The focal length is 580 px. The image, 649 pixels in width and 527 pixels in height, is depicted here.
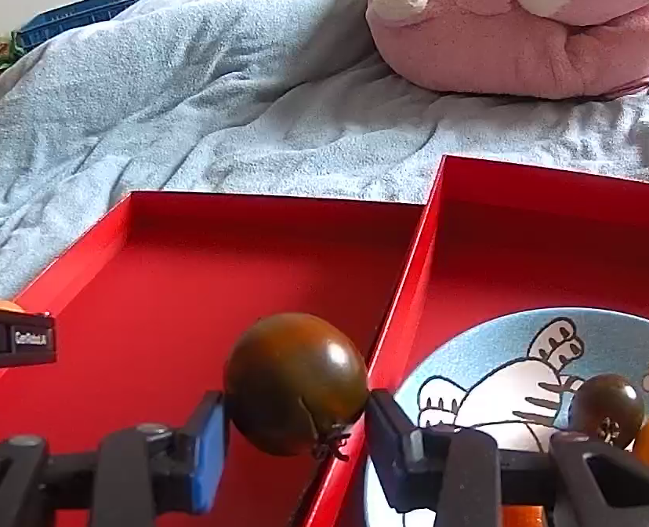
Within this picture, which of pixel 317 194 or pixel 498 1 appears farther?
pixel 498 1

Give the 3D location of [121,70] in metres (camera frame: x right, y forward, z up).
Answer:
(-0.228, 0.611, 0.220)

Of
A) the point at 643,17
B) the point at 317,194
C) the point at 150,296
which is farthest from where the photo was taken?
the point at 643,17

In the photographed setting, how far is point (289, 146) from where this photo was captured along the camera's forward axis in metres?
0.578

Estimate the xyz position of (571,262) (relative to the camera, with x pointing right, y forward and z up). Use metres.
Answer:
(0.160, 0.353, 0.001)

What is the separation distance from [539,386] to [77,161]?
0.546 m

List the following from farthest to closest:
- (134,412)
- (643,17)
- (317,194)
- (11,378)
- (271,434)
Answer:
(643,17) > (317,194) > (11,378) > (134,412) > (271,434)

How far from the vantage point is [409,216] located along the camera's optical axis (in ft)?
1.263

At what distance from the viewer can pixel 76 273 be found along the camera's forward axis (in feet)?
1.335

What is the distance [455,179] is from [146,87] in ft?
1.362

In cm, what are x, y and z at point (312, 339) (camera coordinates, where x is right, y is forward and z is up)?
(-0.3, 14.2, -1.8)

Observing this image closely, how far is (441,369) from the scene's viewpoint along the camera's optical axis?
274 mm

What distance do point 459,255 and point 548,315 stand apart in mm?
90

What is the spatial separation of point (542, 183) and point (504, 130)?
226 mm

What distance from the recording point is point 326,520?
20.6 centimetres

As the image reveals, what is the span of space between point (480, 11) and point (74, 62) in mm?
454

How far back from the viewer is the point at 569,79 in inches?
22.41

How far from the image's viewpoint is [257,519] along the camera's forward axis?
0.246m

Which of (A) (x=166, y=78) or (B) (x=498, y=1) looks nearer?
(B) (x=498, y=1)

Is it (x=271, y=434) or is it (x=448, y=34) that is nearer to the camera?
(x=271, y=434)

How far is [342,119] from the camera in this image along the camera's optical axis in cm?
61.2

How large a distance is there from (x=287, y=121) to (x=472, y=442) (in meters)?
0.557

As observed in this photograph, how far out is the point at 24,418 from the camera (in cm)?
31.1
